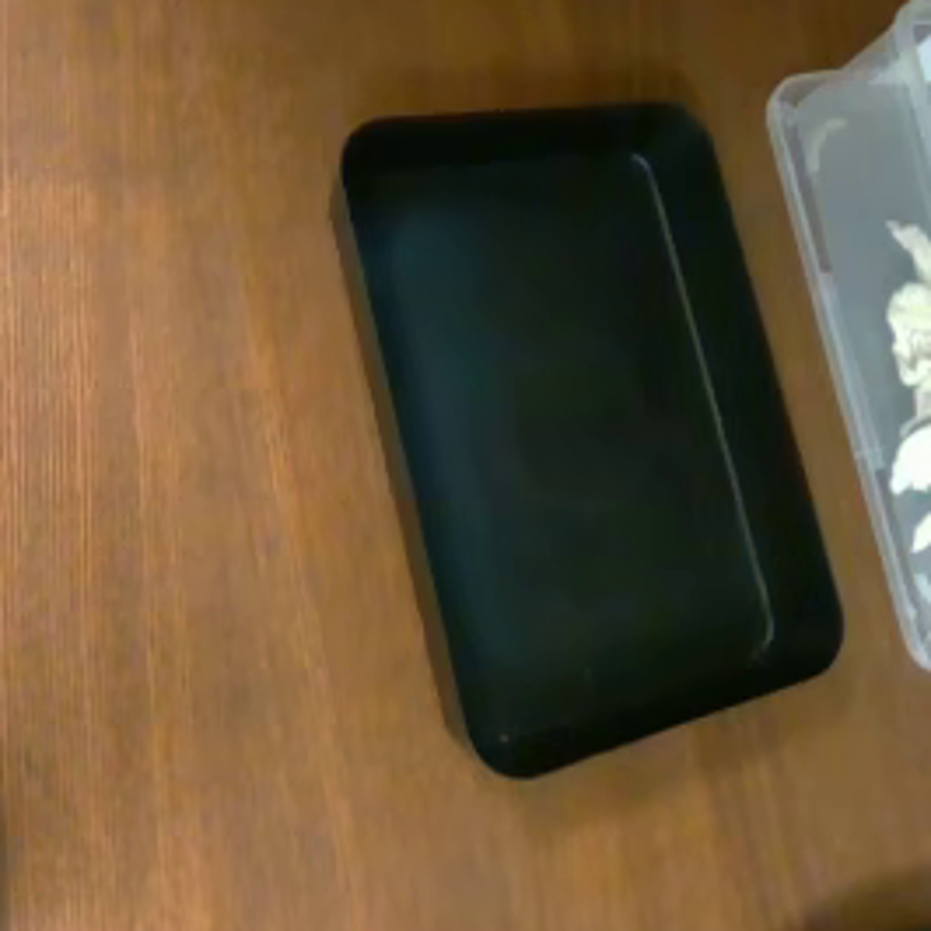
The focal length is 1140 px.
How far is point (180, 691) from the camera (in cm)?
42.1
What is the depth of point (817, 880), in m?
0.512
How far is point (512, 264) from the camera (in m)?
0.522
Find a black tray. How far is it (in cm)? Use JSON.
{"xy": [593, 456], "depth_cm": 51.4}
